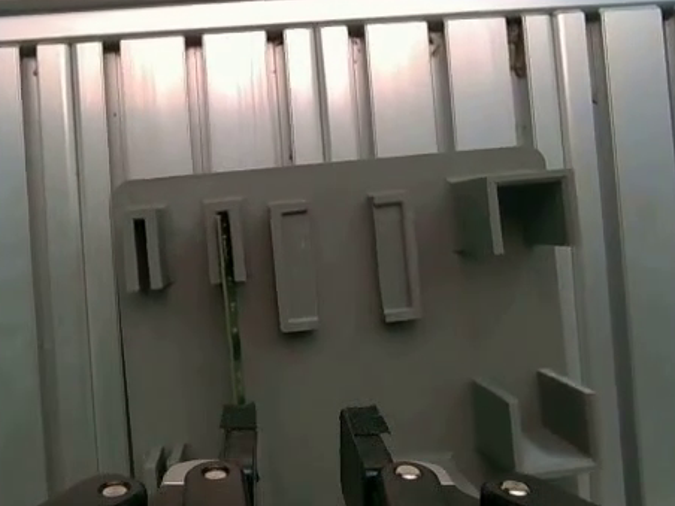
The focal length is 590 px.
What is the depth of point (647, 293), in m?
0.288
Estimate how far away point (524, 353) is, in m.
0.278
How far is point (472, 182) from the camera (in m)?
0.256
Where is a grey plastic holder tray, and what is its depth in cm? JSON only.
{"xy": [394, 278], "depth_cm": 27.0}
